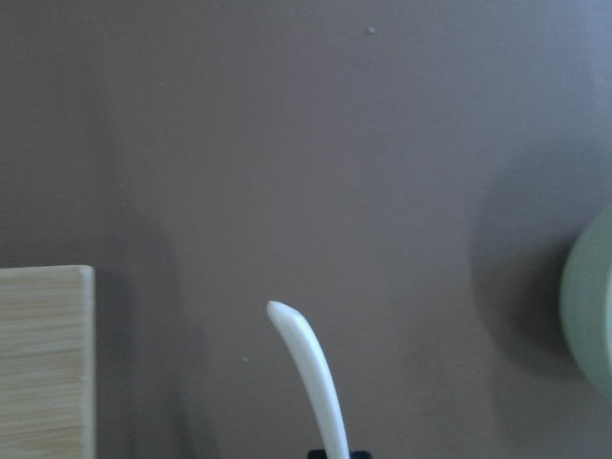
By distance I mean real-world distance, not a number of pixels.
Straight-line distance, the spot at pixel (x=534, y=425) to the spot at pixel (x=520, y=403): 17 millimeters.
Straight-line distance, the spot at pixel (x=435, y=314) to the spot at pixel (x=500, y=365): 51 millimeters.
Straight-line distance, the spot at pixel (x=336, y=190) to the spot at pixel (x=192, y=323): 97 millimeters.
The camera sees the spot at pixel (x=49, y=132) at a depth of 203 millimeters.
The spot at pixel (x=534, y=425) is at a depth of 262 millimeters.
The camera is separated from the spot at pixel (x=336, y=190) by 235 millimeters.
